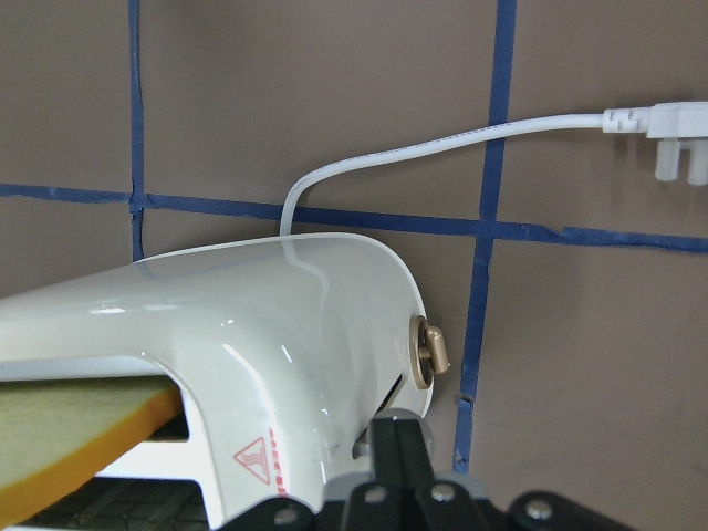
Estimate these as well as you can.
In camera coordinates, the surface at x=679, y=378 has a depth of 27.9 cm.
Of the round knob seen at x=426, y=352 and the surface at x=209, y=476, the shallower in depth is the surface at x=209, y=476.
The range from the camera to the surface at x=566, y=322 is 29.3 cm.
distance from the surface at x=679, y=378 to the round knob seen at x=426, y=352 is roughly 14.0 cm
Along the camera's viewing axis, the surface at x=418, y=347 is 26.3 cm out.
